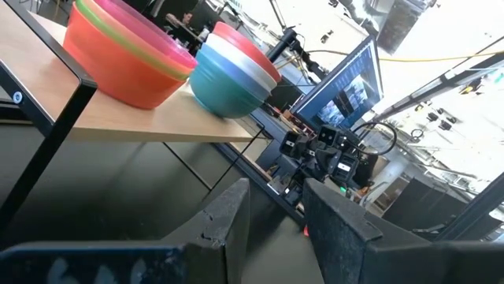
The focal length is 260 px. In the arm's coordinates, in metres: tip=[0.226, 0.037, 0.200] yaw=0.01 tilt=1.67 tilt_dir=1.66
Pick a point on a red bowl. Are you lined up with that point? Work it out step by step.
Red bowl: pixel (223, 30)
Where the gripper would land if lowered vertically: below the picture
Offset right in the picture ≈ -0.131 m
Offset up in the picture ≈ 0.329 m
Picture right, in the arm's axes = (cos(yaw), sin(yaw)) = (cos(0.01), sin(0.01)) = (1.000, 0.010)
Picture up, in the arm's axes = (-sin(yaw), cos(yaw)) = (-0.010, 1.000)
Move = offset right × picture right + offset up × picture up = -0.131 × (1.000, 0.010) + 0.329 × (-0.010, 1.000) = (-0.134, 0.328) m
New position = tip + move = (0.226, 0.037) + (-0.134, 0.328) = (0.092, 0.365) m
Distance to move = √((-0.134)² + 0.328²) = 0.354 m
Lined up (within 0.02 m)? 0.354 ≥ 0.02, so no
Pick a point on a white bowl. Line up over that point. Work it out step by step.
White bowl: pixel (228, 50)
Where the gripper would land if lowered vertically: below the picture
Offset right in the picture ≈ -0.101 m
Offset up in the picture ≈ 0.310 m
Picture right, in the arm's axes = (cos(yaw), sin(yaw)) = (cos(0.01), sin(0.01)) = (1.000, 0.010)
Picture up, in the arm's axes = (-sin(yaw), cos(yaw)) = (-0.010, 1.000)
Move = offset right × picture right + offset up × picture up = -0.101 × (1.000, 0.010) + 0.310 × (-0.010, 1.000) = (-0.104, 0.309) m
New position = tip + move = (0.226, 0.037) + (-0.104, 0.309) = (0.122, 0.346) m
Distance to move = √((-0.104)² + 0.309²) = 0.326 m
Lined up before the move (within 0.02 m)? 0.326 ≥ 0.02, so no
